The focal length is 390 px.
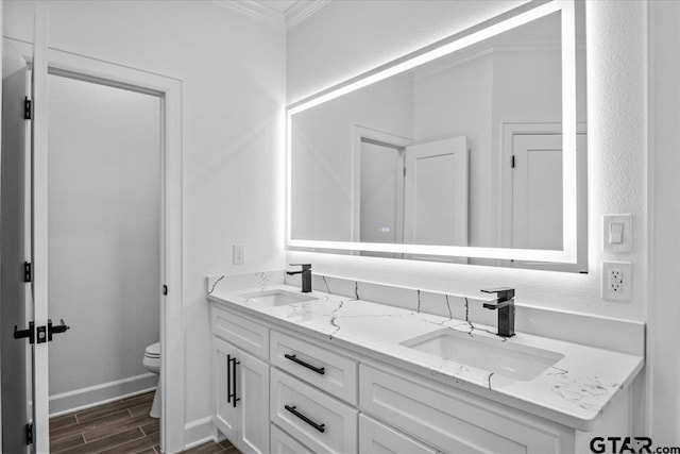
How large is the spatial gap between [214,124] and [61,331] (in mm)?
1424

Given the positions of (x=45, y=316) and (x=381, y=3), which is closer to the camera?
(x=45, y=316)

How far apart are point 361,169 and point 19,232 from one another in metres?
1.58

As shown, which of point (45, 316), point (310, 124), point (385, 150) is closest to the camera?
point (45, 316)

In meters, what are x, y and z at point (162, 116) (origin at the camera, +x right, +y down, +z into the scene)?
(-1.00, -0.62, 2.18)

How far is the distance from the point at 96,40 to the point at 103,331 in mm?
1904

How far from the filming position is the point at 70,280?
2.60 meters

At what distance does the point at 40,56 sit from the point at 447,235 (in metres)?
1.66

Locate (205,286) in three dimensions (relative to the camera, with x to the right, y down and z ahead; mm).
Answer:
(-797, 353, 2293)

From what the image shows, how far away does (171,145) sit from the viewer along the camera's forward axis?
2154 mm

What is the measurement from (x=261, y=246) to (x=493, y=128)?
62.4 inches

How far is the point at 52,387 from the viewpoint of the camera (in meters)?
2.54

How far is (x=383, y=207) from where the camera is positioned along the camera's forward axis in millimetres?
2061

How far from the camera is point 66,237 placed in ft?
8.50

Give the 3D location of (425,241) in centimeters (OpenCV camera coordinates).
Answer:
(41, 7, 184)

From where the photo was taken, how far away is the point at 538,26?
144 centimetres

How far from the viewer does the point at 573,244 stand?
135 centimetres

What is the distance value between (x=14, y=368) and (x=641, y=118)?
2487 millimetres

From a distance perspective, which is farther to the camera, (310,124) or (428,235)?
(310,124)

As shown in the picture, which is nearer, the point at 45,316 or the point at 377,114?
the point at 45,316

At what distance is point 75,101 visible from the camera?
2639 millimetres

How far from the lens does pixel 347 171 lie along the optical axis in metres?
2.26

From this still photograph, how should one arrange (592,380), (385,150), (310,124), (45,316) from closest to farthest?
(592,380) → (45,316) → (385,150) → (310,124)
